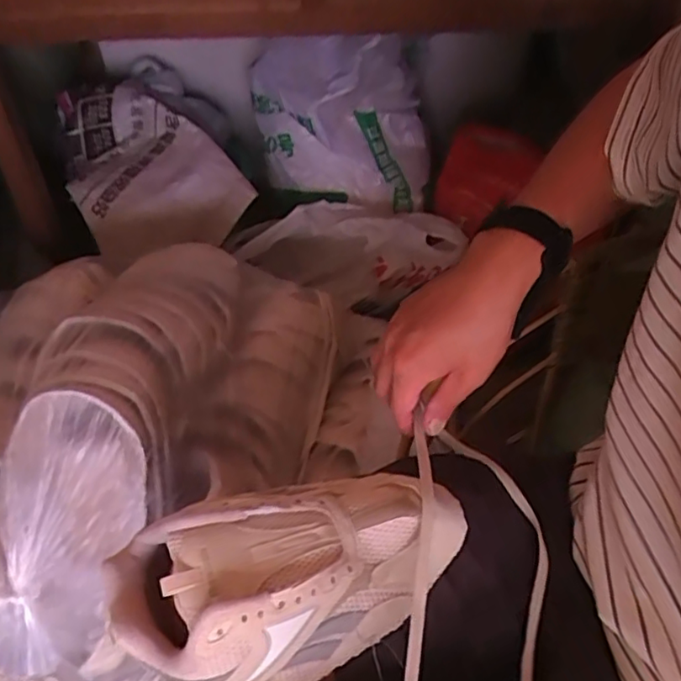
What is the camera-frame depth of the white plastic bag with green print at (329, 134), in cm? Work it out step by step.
Opposite edges: (257, 125), (423, 126)
True size across the line of sight: about 30.5 cm
Apparent size = sqrt((423 - 257)^2 + (126 - 125)^2) = 166 px
Focal length: about 610 px
Distance from the camera = focal length * true size / apparent size = 610 * 30.5 / 166 = 112.1 cm
